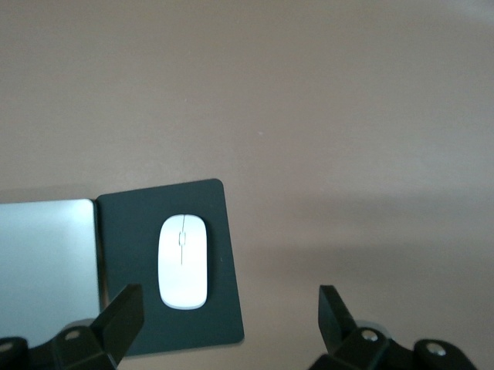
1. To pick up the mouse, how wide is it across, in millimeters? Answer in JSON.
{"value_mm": 57}
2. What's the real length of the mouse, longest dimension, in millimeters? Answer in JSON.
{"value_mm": 114}
